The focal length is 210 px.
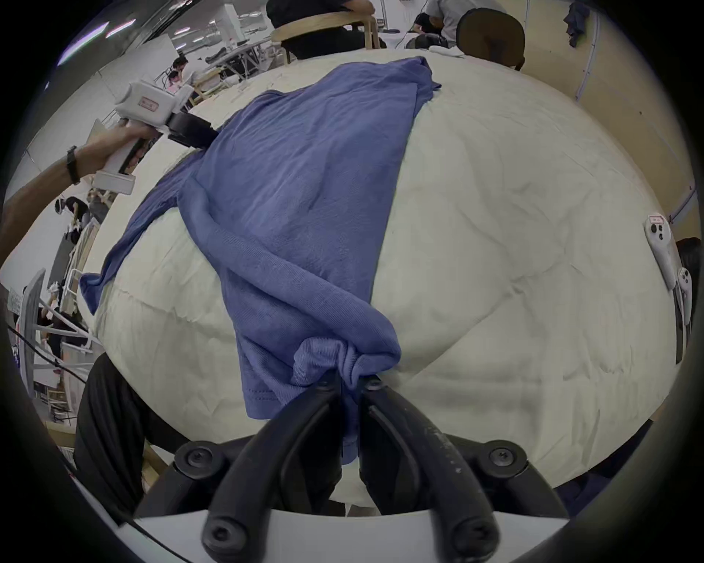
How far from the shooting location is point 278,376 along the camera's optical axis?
10.3 cm

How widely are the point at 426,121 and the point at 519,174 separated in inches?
4.65

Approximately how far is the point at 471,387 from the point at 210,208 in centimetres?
26.1

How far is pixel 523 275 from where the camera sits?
10.7cm

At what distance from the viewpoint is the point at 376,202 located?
14.5 centimetres

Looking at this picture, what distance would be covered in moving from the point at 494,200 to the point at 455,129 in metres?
0.11

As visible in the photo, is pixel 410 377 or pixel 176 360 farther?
pixel 176 360

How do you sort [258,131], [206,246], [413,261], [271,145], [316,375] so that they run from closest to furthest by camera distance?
1. [316,375]
2. [413,261]
3. [206,246]
4. [271,145]
5. [258,131]

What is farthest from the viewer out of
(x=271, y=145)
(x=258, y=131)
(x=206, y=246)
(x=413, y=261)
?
(x=258, y=131)

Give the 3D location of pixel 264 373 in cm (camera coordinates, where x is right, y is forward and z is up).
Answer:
(-5.0, 10.3, -5.1)

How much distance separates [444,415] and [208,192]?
0.956ft

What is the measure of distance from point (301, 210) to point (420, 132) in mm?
153

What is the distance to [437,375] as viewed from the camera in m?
0.10

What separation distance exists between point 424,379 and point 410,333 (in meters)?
0.03

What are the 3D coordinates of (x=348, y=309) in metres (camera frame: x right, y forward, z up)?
(-0.002, 0.102, -0.014)

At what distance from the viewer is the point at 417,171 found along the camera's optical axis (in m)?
0.15

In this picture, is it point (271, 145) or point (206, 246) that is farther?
point (271, 145)

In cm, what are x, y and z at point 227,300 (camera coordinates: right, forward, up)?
(-8.7, 12.9, -1.3)

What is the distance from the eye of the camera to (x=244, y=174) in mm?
182

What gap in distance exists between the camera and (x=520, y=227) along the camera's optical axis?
119 mm

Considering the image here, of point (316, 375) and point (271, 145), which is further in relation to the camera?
point (271, 145)

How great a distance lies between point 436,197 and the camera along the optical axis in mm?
139

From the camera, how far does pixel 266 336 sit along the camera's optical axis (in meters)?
0.11
